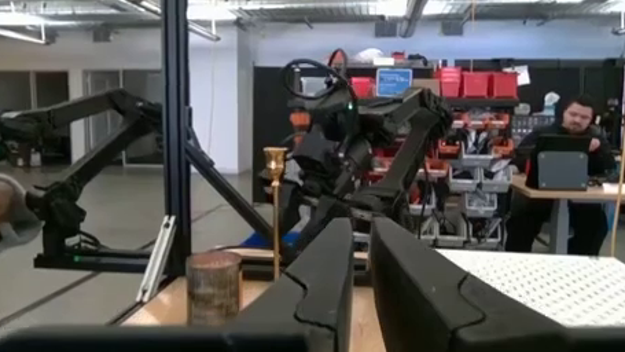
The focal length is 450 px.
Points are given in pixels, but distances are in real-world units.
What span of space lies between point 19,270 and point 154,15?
2.98 meters

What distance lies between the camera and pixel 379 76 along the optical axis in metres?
2.30

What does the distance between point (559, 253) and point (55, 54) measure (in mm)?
5352

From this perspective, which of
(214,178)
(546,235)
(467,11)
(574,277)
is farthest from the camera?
(467,11)

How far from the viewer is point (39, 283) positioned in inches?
119.57

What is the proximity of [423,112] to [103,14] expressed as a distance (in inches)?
199.81

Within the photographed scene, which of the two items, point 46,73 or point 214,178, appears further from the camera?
point 46,73

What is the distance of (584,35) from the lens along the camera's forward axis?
4.47m

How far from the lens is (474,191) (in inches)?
90.54

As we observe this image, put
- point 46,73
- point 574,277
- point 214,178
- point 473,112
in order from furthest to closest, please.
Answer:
point 46,73 → point 473,112 → point 214,178 → point 574,277

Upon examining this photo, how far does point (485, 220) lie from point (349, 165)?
76.98 inches

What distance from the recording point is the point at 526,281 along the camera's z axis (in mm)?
394

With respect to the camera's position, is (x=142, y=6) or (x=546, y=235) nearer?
(x=546, y=235)

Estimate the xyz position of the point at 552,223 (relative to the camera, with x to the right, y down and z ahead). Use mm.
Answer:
(1368, 268, 2512)

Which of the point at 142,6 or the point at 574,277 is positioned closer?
the point at 574,277

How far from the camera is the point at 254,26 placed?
5.03 meters

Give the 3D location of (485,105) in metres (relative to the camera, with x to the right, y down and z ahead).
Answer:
(0.912, -0.374, 2.314)

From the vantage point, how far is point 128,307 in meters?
0.67

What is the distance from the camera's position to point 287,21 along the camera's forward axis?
4.93 m

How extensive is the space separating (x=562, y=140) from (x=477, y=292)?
8.092ft

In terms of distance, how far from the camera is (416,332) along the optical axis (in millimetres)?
72

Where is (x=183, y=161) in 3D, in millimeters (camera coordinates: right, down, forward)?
(-221, -25, 762)

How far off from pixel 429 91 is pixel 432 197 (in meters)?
1.60
